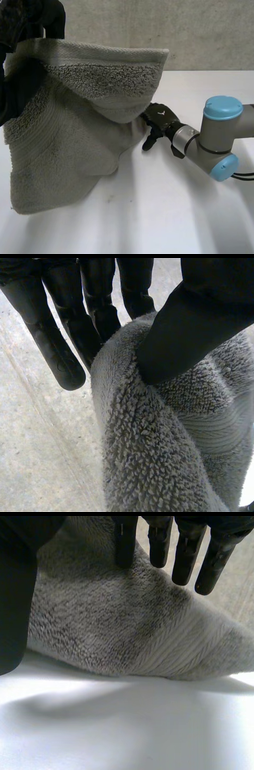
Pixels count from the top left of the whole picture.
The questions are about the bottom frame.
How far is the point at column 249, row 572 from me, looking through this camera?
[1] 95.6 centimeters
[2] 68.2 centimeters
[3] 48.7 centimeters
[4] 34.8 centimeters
[3] 48.7 centimeters

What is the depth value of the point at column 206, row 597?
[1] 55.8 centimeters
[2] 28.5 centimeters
[1] 55.8 centimeters

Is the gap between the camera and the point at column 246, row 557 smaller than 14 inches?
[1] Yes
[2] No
[2] No

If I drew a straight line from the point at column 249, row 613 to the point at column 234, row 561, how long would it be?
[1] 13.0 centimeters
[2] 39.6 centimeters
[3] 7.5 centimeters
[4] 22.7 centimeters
[1] 13.0 centimeters

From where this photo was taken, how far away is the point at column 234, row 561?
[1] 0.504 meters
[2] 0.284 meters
[1] 0.504 meters

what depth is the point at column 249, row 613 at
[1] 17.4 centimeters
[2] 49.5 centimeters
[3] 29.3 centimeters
[2] 49.5 centimeters

